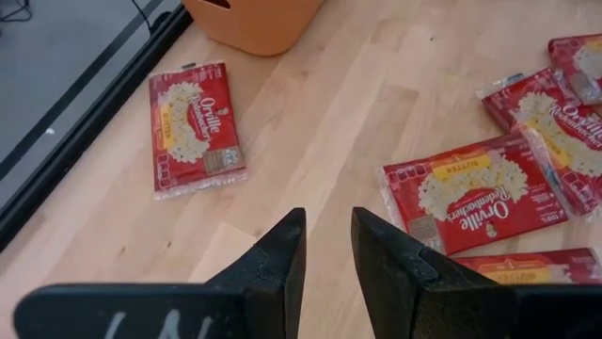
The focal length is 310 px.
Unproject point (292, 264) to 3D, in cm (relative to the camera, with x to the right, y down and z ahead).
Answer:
(-0.2, 2.0, 6.7)

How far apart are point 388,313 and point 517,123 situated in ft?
1.188

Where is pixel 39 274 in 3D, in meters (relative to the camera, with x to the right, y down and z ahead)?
(-0.281, 0.108, 0.320)

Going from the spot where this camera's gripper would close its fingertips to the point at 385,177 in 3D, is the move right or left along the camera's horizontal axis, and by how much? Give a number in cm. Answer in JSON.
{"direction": "right", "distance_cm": 7.9}

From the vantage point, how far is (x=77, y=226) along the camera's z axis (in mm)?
339

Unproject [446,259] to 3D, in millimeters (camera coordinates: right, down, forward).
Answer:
(32, 20, 69)

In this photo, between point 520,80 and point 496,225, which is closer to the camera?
point 496,225

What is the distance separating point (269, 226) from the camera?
327 millimetres

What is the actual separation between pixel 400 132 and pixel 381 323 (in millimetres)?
311

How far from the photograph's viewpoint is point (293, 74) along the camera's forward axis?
0.404m

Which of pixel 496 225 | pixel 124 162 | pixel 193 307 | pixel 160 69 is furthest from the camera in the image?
pixel 160 69

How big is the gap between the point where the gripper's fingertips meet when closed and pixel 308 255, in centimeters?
21.4

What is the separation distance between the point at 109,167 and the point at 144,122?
0.068 meters

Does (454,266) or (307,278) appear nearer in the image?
(454,266)

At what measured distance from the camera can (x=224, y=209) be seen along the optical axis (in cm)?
33.7

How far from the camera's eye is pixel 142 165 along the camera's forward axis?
36.4 centimetres

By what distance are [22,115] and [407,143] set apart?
1.857 m

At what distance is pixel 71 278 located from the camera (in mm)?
317

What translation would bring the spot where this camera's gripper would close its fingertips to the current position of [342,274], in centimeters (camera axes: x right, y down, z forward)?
(2.9, 8.3, 19.4)

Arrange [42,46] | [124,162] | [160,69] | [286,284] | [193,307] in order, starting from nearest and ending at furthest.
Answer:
1. [193,307]
2. [286,284]
3. [124,162]
4. [160,69]
5. [42,46]

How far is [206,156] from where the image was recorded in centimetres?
35.0

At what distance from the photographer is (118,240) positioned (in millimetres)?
330

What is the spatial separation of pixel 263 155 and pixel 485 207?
245 millimetres

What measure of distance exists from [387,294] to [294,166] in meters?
0.282

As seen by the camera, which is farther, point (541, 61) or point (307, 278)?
point (541, 61)

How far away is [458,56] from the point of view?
1.318 ft

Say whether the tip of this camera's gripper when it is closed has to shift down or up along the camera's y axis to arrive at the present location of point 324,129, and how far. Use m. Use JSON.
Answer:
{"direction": "up", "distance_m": 0.071}
